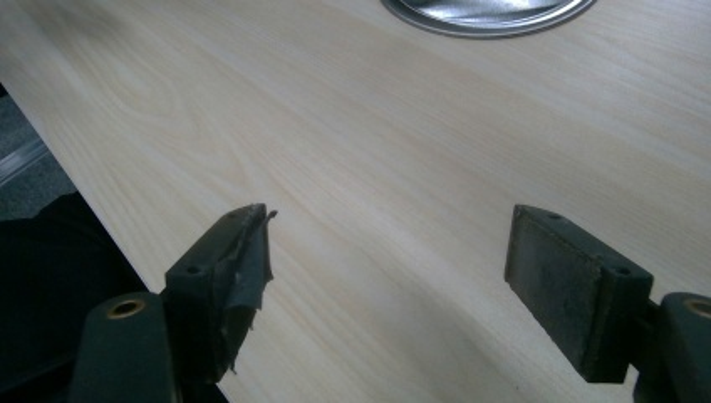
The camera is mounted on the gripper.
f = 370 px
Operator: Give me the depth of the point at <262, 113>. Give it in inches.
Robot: 8.0 inches
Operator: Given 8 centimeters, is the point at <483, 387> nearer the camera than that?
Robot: no
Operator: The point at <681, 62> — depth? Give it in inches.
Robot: 7.1 inches
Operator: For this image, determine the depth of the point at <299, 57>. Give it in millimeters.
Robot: 223 millimeters
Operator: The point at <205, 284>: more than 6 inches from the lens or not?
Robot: no
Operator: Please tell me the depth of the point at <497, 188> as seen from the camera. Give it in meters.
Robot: 0.160 meters
